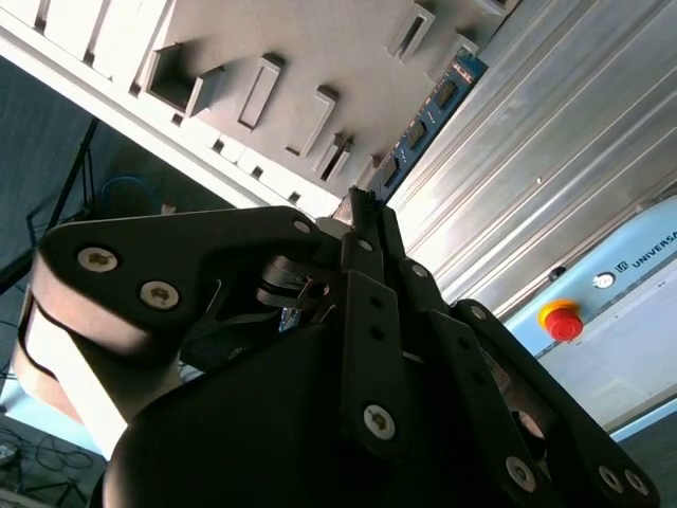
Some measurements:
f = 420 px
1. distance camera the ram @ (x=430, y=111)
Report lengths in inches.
6 in
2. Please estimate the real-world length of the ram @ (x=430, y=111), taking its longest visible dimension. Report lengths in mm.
60 mm
